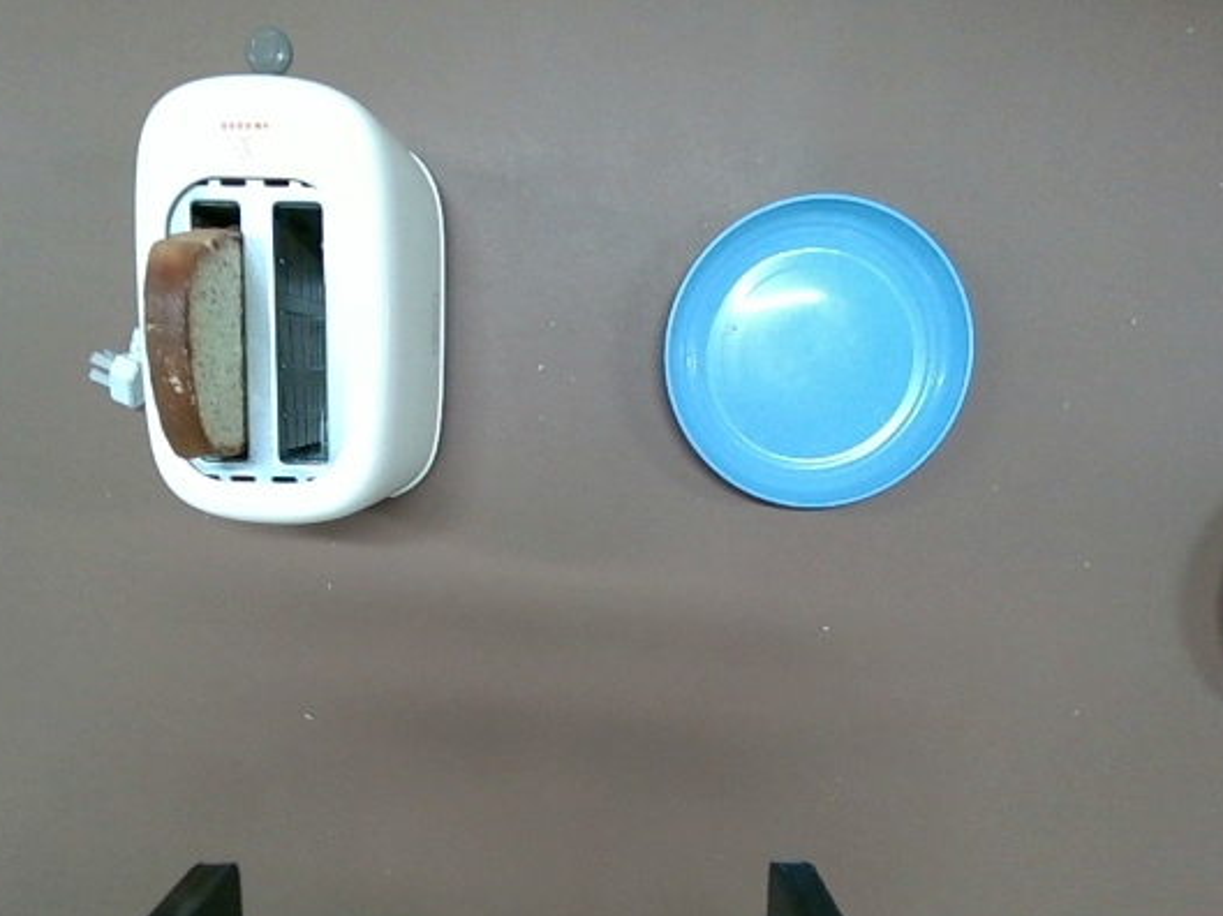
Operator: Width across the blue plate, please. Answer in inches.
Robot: 7.7 in.
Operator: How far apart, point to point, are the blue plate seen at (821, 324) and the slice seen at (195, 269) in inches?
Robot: 15.1 in.
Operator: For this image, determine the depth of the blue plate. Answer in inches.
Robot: 23.1 in.
